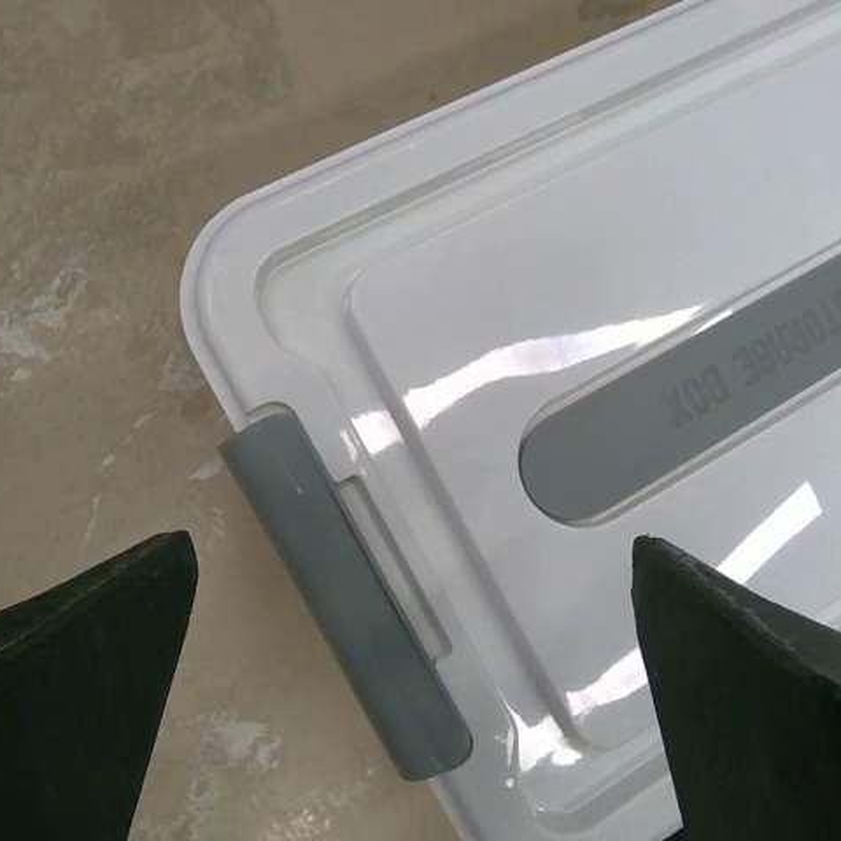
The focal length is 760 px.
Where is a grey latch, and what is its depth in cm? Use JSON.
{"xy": [270, 456], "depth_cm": 19.5}
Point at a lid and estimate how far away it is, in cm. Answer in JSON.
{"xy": [719, 296], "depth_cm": 22.4}
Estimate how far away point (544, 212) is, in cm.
21.6
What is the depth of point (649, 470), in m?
0.216
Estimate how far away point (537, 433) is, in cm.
21.0
